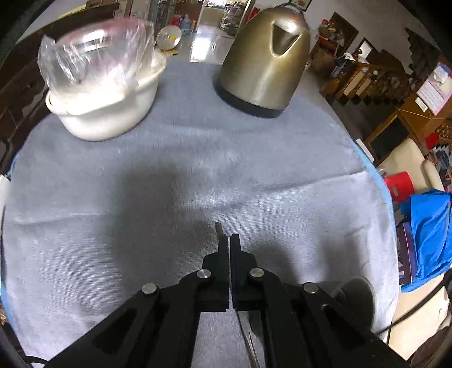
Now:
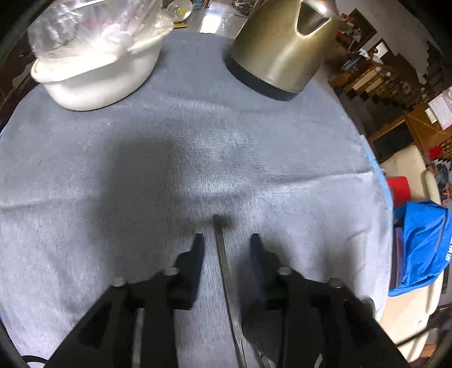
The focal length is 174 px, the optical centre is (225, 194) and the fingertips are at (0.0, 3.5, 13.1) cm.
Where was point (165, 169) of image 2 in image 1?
[171, 188]
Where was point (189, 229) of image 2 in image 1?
[194, 236]
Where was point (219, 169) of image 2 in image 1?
[217, 184]
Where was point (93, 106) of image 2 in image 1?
[105, 136]
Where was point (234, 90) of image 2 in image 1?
[225, 114]
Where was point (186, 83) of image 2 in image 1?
[182, 112]
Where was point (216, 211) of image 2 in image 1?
[218, 219]
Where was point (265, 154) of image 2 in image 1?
[257, 168]
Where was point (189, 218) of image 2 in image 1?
[194, 227]
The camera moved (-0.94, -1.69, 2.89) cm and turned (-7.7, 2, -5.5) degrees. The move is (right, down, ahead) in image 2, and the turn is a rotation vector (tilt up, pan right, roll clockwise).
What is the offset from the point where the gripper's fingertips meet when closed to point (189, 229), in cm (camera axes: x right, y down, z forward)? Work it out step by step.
Same point in image 1: (194, 236)
Lens distortion: small
With the camera's turn undone = (194, 236) rotated by (7.7, -2, 5.5) degrees = (186, 209)
Disparity in y = 209 - 229 = -20 px
Pixels from centre = 209 - 194 = 15 px
Depth = (focal length · move down - pixels from centre · move ahead) / disparity = (174 · (-1.69) - 15 · 2.89) / (-20) = (-294.06 - 43.35) / (-20) = -337.41 / (-20) = 16.9 cm
Right of the camera = (x - centre x) · depth / focal length = (189 - 225) · 16.9 / 174 = -3.5 cm
Down from the camera = (y - centre y) · depth / focal length = (229 - 194) · 16.9 / 174 = 3.4 cm
Offset = (right, down, depth) - fingertips = (-3.5, 3.4, 16.9) - (0.0, 3.5, 13.1) = (-3.5, -0.1, 3.8) cm
If I closed now, would that point be between the fingertips? no
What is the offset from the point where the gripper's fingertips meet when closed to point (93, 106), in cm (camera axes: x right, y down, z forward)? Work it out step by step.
Same point in image 1: (105, 136)
Lens distortion: too large to triangulate
Depth by eye ≈ 16.1 cm
Right of the camera ≈ -17.7 cm
Down from the camera ≈ -12.0 cm
Offset = (right, down, depth) - fingertips = (-17.7, -12.0, 16.1) - (0.0, 3.5, 13.1) = (-17.7, -15.5, 3.0) cm
If I closed now, would that point be between the fingertips? no
